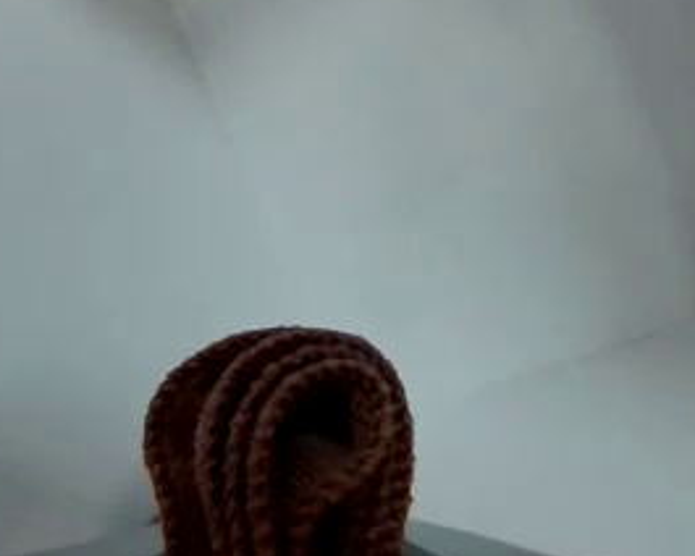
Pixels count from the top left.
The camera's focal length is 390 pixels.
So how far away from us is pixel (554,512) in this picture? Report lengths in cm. 13.8 centimetres
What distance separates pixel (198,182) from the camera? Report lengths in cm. 22.2 centimetres
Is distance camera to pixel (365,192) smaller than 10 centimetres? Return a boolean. false
